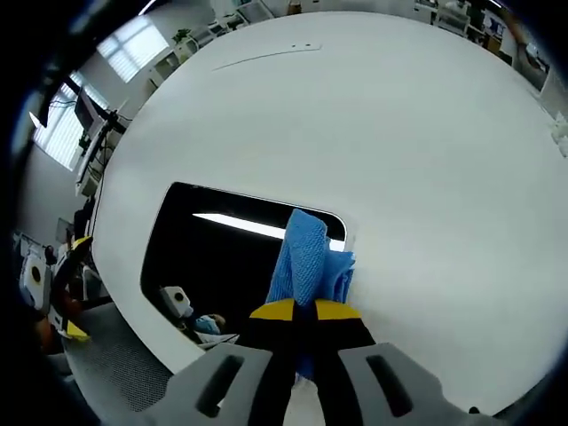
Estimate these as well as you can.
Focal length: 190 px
[request] Measured from the camera, is point [138, 243] farther than point [202, 327]? Write 1 for yes and 0 for no.
[reply] 1
[request] Does the camera see point [271, 153] from a shorter distance than point [437, 236]? Write 1 for yes and 0 for no.
[reply] 0
[request] which is deeper point [347, 199] or point [233, 142]
[reply] point [233, 142]
[request] What's the z-distance of point [335, 61] from the camera? Don't use digits.
[reply] twenty-four centimetres
[request] Estimate how far point [271, 153] lies from point [233, 142] in the physical scene. Don't use digits.
[reply] six centimetres
